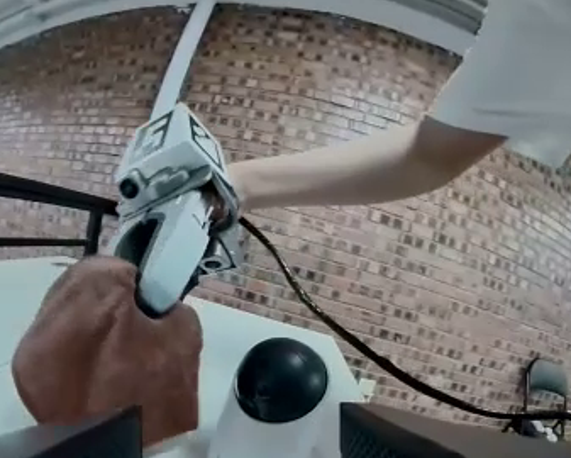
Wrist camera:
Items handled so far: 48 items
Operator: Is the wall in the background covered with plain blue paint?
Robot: No, the wall in the background is made of brick.
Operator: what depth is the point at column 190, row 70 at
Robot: 4.4 ft
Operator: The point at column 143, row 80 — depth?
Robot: 4.4 ft
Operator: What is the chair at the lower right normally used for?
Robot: It is normally used for sitting.
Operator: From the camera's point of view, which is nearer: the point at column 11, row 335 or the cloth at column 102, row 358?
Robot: the cloth at column 102, row 358
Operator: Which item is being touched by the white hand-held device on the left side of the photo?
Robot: The reddish-brown item.
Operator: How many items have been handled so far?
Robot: 48 items
